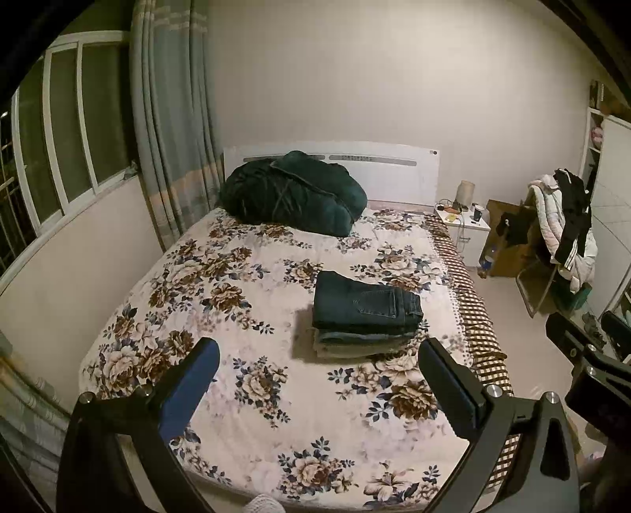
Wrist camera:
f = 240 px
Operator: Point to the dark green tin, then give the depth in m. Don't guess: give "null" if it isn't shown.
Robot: null
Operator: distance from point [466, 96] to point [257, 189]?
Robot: Straight line: 1.78 m.
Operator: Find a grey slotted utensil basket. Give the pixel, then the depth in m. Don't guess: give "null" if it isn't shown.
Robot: null
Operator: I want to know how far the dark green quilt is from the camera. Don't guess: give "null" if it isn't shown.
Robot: About 1.39 m from the camera.
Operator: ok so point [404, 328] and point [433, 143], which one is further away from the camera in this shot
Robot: That would be point [433, 143].
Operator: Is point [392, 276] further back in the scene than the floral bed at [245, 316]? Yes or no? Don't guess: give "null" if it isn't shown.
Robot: yes
